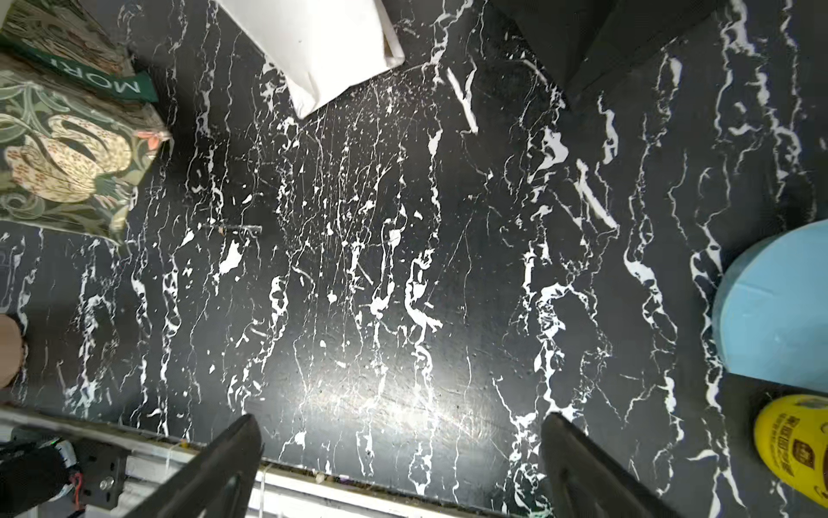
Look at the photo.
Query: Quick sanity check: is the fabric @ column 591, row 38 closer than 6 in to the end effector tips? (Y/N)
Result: N.
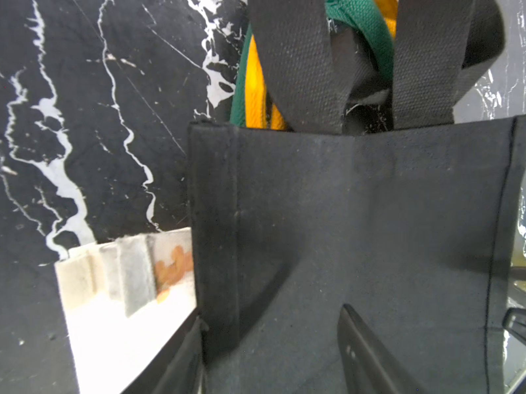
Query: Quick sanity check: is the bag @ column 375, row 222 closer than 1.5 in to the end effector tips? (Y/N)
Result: N.
